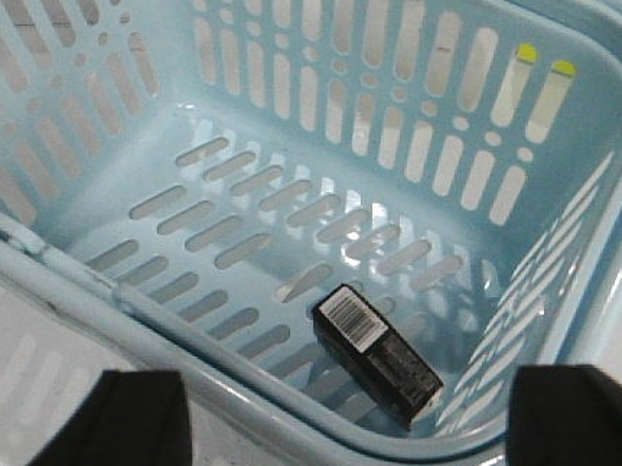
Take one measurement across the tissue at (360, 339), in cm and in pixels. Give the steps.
True size ≈ 7.3 cm
Edge pixels: (321, 298), (424, 407)
Apparent size = √((424 - 321)² + (407 - 298)²) = 150 px
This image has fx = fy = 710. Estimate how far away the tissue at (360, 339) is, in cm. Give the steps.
Distance from the camera = focal length · true size / apparent size = 710 · 7.3 / 150 = 34.6 cm
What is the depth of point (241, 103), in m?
0.468
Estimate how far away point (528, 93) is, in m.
0.341
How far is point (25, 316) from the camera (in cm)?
41.8
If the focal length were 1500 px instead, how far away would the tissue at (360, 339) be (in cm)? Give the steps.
Distance from the camera = focal length · true size / apparent size = 1500 · 7.3 / 150 = 73.0 cm
